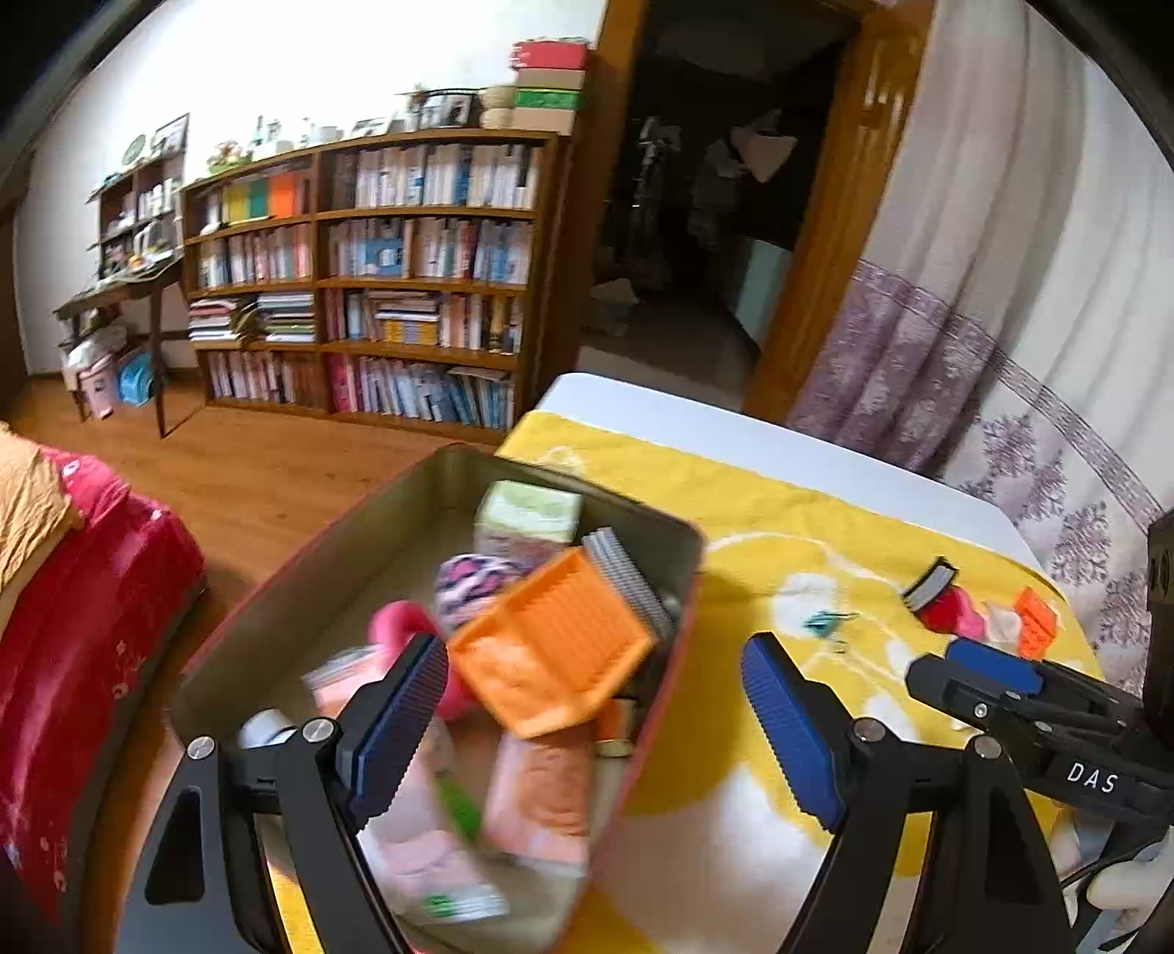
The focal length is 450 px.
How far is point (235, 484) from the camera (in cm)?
120.6
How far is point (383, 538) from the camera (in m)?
0.248
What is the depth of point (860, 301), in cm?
68.0
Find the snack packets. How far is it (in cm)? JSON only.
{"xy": [544, 797], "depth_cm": 15.7}
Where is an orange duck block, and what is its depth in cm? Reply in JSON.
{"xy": [551, 654], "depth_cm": 15.7}
